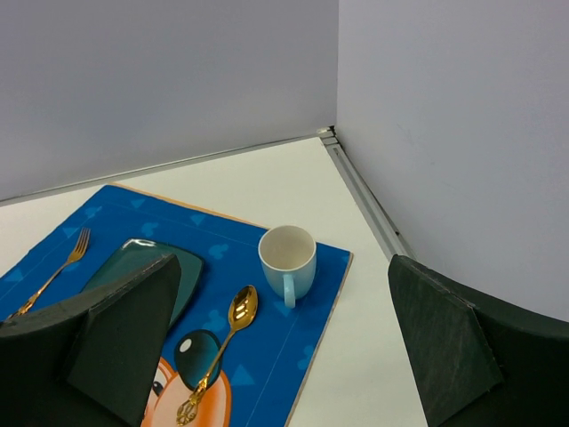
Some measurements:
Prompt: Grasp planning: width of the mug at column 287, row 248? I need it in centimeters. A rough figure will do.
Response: about 8 cm

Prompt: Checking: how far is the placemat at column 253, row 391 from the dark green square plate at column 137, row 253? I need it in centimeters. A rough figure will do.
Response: about 33 cm

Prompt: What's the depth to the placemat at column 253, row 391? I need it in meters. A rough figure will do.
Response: about 0.46 m

